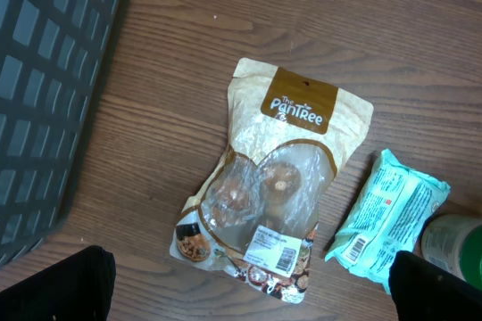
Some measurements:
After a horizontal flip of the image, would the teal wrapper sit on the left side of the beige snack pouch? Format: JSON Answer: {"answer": "yes"}
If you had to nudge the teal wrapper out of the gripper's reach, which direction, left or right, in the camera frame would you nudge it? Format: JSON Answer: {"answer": "right"}
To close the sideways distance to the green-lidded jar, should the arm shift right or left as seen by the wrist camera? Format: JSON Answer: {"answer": "right"}
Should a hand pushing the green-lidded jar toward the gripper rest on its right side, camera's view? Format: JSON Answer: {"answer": "yes"}
